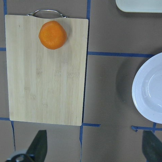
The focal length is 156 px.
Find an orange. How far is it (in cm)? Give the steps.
Pixel: (52, 34)
Opposite edges: (42, 25), (62, 45)
Apparent span = √((62 − 42)² + (45 − 25)²) = 28 px
Real span ≈ 7.0 cm
Distance from the camera = focal length × real span / apparent span = 156 × 7.0 / 28 = 39.0 cm
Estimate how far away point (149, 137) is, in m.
0.133
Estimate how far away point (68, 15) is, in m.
0.452
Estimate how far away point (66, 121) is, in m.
0.517
